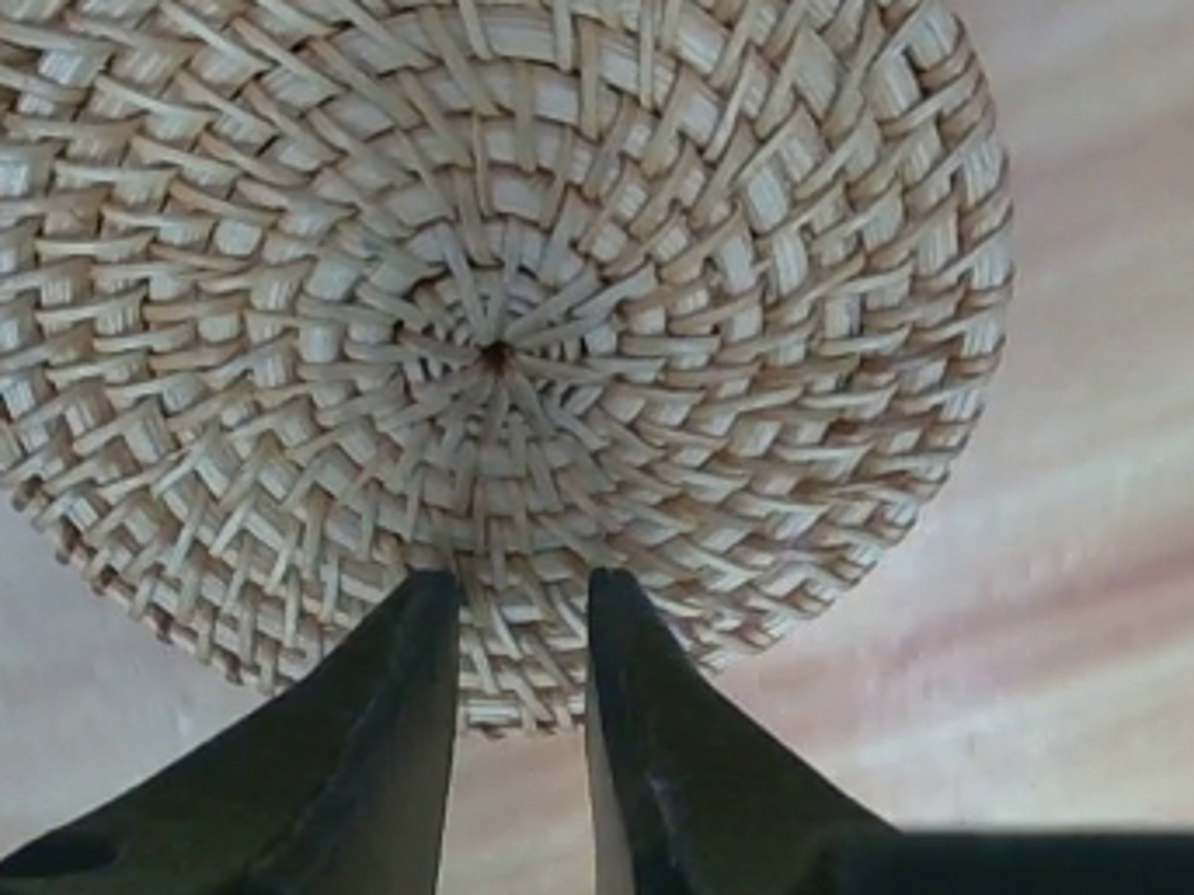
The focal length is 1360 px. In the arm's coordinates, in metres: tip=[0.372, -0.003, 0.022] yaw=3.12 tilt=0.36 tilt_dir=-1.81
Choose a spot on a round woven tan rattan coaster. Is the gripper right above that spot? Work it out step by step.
Round woven tan rattan coaster: at (464, 172)
Where the gripper would land: (515, 595)
Gap right in the picture ≈ -0.004 m
Gap up in the picture ≈ 0.048 m
Picture right, in the arm's axes = (cos(yaw), sin(yaw)) = (cos(3.12), sin(3.12)) = (-1.000, 0.022)
Picture up, in the arm's axes = (-sin(yaw), cos(yaw)) = (-0.022, -1.000)
Move = gap right × picture right + gap up × picture up = -0.004 × (-1.000, 0.022) + 0.048 × (-0.022, -1.000) = (0.003, -0.048) m
New position = tip + move = (0.372, -0.003) + (0.003, -0.048) = (0.375, -0.051) m
Distance to move = √(0.003² + (-0.048)²) = 0.048 m
Lined up (within 0.02 m)? 0.048 ≥ 0.02, so no
